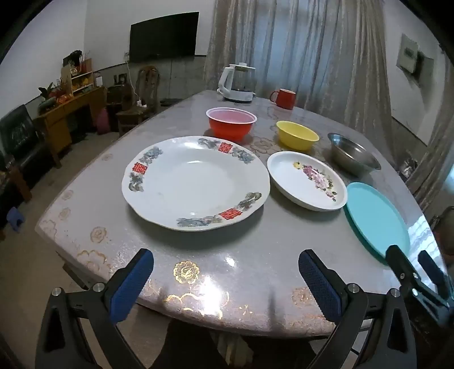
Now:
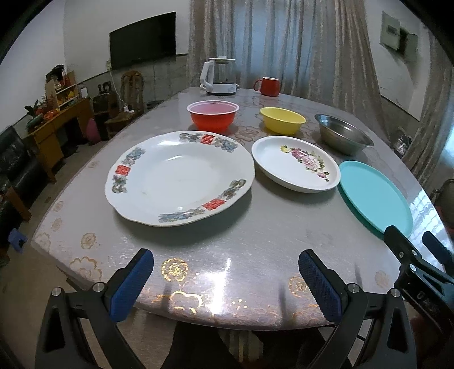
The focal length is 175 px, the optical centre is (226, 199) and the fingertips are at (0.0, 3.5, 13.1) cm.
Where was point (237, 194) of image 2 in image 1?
[253, 207]
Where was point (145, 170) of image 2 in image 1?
[162, 171]
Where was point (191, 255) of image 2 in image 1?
[204, 260]
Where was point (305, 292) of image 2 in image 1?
[305, 304]
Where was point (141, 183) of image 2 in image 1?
[158, 184]
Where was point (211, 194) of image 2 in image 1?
[226, 203]
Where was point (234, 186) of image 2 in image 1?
[250, 198]
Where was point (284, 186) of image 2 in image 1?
[294, 202]
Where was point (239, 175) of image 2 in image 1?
[254, 188]
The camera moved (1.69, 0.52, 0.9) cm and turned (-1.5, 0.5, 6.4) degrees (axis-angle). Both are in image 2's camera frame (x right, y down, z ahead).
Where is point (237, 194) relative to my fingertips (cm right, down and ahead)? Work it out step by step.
Match in image 1: (253, 207)
Lens distortion: small
Without the rotation = (253, 207) rotated by (1.5, -0.5, -6.4) degrees = (252, 199)
Parallax in x = 252 - 237 = 15 px
Pixels from centre = 252 - 226 = 26 px
Depth = (focal length × move right - pixels from centre × move ahead) / parallax = (175 × 1.69 - 26 × 0.9) / 15 = (295.75 - 23.4) / 15 = 272.35 / 15 = 18.2 cm
Right of the camera = (x - centre x) × depth / focal length = (237 - 226) × 18.2 / 175 = 1.1 cm
Down from the camera = (y - centre y) × depth / focal length = (194 - 199) × 18.2 / 175 = -0.5 cm
From the fingertips = (right, down, depth) - fingertips = (1.1, -0.5, 18.2) - (0.0, 3.5, 13.1) = (1.1, -4.0, 5.1) cm
If I closed now, would that point be between the fingertips? no
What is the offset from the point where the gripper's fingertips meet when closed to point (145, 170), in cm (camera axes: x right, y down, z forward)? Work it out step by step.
Match in image 1: (162, 171)
Lens distortion: too large to triangulate
Depth by eye ≈ 24.2 cm
Right of the camera ≈ -12.3 cm
Down from the camera ≈ -4.3 cm
From the fingertips = (right, down, depth) - fingertips = (-12.3, -4.3, 24.2) - (0.0, 3.5, 13.1) = (-12.3, -7.8, 11.1) cm
If I closed now, would that point be between the fingertips? no
